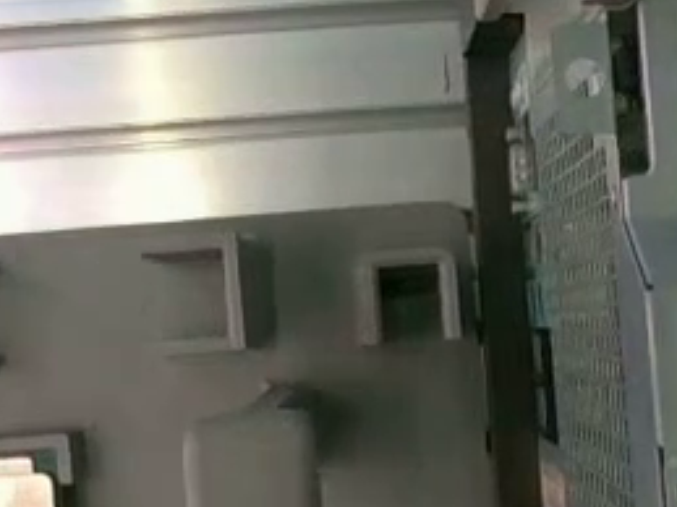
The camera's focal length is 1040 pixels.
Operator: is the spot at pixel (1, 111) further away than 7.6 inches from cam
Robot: yes
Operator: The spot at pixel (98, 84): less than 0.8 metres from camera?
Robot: yes
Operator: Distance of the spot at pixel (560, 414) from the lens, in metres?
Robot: approximately 0.311 metres
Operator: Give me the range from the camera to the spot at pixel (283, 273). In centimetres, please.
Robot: approximately 36.9 centimetres
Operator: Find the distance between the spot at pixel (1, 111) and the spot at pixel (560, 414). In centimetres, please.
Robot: approximately 22.6 centimetres
